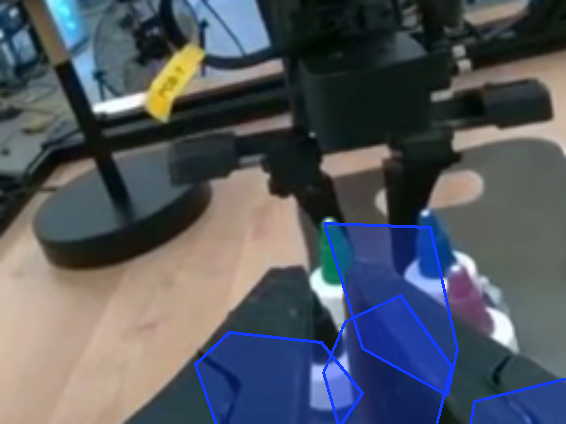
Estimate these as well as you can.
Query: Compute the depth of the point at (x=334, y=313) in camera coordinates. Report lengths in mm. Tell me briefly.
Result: Roughly 302 millimetres from the viewpoint.
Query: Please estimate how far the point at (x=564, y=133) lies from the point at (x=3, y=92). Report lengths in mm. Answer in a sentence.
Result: That's roughly 4388 millimetres.
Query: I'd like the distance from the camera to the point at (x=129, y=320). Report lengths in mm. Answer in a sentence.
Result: The depth is 522 millimetres.
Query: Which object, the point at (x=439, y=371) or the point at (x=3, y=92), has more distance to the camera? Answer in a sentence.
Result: The point at (x=3, y=92) is further away.
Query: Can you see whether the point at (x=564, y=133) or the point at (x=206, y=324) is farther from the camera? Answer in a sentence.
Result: My answer is the point at (x=564, y=133).
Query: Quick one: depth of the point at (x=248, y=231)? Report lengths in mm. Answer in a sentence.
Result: The point at (x=248, y=231) sits about 585 millimetres away.
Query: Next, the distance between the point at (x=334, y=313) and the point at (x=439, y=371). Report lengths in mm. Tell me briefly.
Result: Somewhere around 229 millimetres.
